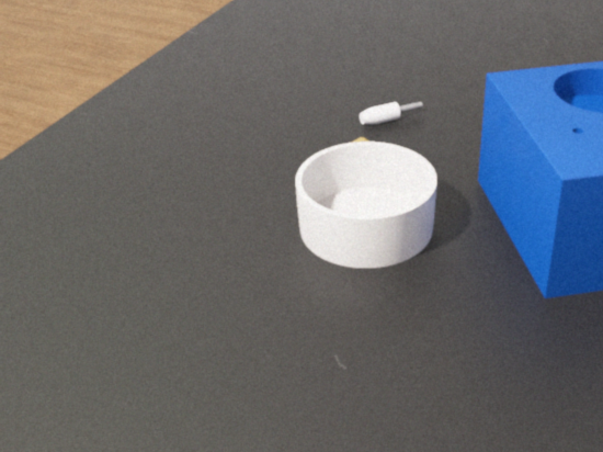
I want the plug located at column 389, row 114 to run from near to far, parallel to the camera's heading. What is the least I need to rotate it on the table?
Approx. 71 deg
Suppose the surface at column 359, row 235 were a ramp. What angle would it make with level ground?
Approx. 89 deg
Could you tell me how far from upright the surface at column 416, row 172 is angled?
Approx. 1 deg
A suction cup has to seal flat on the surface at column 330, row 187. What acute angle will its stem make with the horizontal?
Approx. 3 deg
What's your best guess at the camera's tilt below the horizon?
Approx. 36 deg
